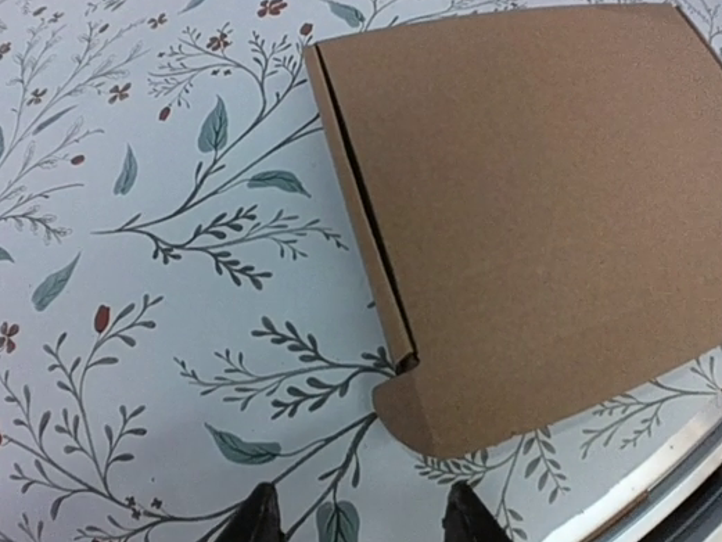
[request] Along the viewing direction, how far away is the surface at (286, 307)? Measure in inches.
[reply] ~6.8in
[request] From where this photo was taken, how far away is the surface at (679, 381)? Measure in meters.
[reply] ~0.156m
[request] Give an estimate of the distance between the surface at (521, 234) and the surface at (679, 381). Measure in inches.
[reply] ~3.8in
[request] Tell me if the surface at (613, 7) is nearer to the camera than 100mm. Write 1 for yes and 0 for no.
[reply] 0
